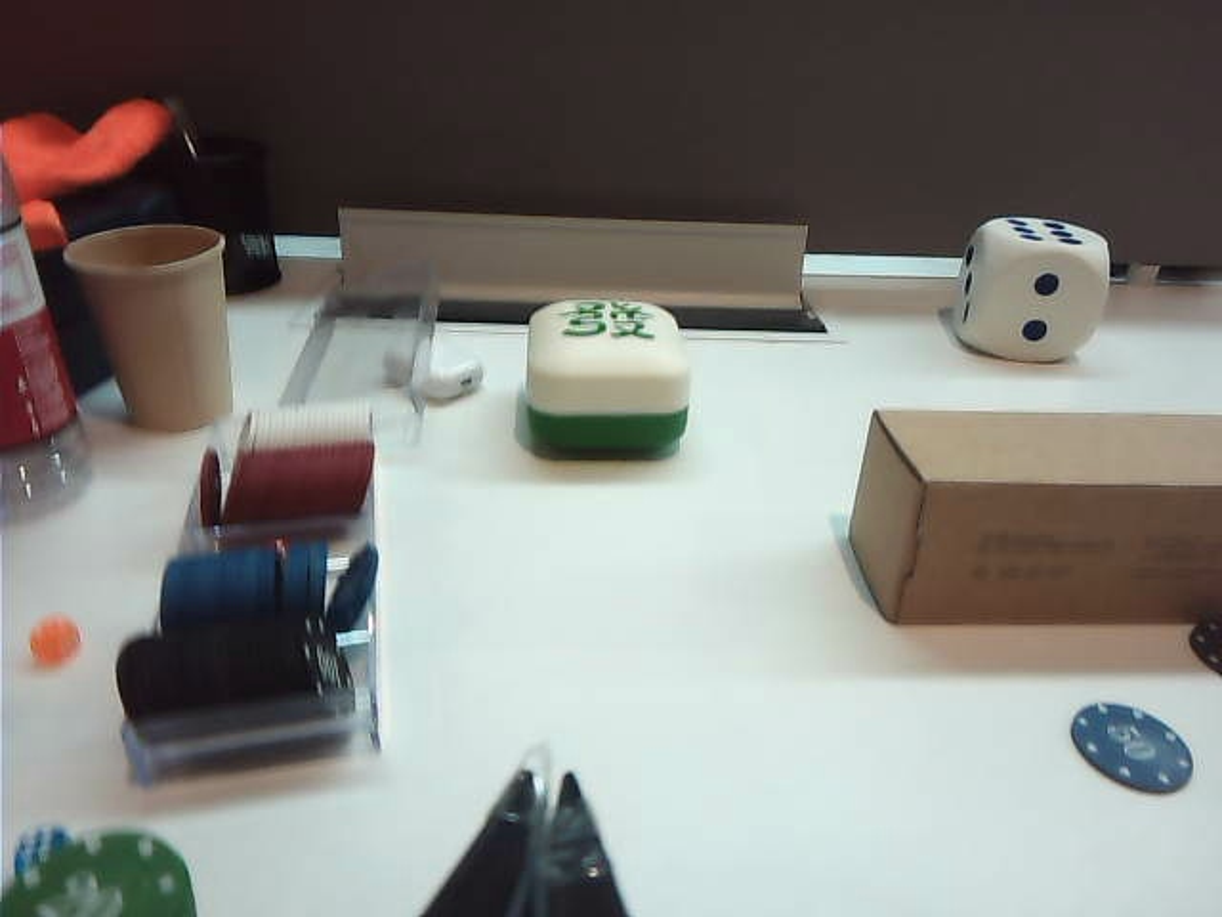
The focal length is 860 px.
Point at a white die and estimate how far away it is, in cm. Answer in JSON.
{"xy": [1033, 287], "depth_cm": 58.4}
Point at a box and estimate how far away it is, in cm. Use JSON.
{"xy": [1041, 516], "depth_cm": 33.5}
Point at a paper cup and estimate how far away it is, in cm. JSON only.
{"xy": [163, 321], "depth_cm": 44.3}
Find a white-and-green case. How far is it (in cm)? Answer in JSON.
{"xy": [608, 375], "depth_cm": 44.0}
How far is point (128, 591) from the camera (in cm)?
35.9
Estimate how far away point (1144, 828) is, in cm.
27.5
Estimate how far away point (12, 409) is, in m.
0.375
